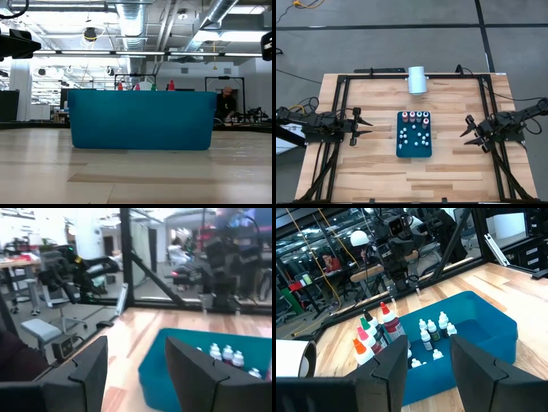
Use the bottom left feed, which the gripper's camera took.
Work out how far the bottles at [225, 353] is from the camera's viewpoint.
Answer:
15.2 in
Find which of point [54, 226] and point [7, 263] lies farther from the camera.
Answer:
point [54, 226]
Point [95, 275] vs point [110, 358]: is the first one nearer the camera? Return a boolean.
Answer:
false
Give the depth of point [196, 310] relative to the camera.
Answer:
29.3 in
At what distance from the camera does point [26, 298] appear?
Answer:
122.3 in
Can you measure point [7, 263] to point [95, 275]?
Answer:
72.1 in
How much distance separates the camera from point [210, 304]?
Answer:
28.2 in
